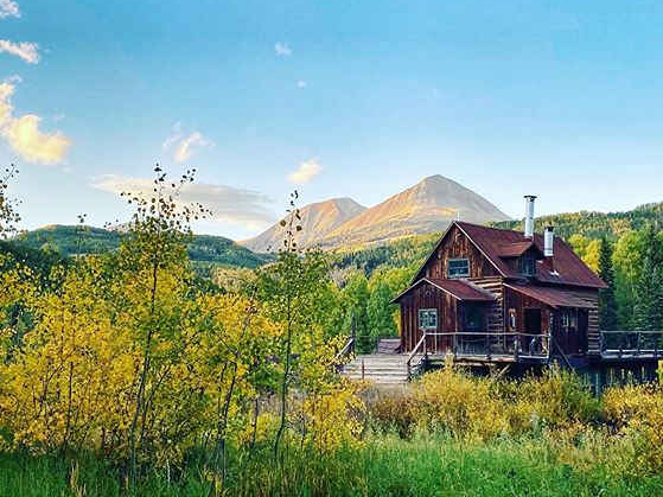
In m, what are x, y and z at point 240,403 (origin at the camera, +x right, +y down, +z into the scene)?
(-1.18, 2.01, 8.64)

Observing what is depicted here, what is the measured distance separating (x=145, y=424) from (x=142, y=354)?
0.90 metres

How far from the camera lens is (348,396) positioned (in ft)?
30.4

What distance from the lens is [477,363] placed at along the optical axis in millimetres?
27351

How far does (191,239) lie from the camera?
27.9 ft

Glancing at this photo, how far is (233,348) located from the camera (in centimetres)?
800

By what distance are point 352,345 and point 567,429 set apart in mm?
20692

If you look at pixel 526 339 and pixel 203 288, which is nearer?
pixel 203 288

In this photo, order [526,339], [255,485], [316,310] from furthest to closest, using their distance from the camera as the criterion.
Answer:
[526,339] → [316,310] → [255,485]

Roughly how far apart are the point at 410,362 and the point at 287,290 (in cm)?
2145

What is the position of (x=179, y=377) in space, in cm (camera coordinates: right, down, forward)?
(-193, 165, 851)

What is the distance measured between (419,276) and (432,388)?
747 inches

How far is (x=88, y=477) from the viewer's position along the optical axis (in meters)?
8.09

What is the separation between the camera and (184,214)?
851 cm

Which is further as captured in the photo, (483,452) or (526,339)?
(526,339)

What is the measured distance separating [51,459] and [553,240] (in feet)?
111

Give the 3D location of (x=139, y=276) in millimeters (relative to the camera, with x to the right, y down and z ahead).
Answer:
(-2392, 356, 8353)

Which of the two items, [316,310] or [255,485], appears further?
[316,310]

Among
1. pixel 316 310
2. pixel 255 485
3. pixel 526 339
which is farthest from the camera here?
pixel 526 339

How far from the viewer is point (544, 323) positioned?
30.5 m

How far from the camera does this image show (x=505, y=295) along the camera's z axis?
105ft

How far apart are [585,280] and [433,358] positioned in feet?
42.7

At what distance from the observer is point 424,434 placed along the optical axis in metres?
13.9
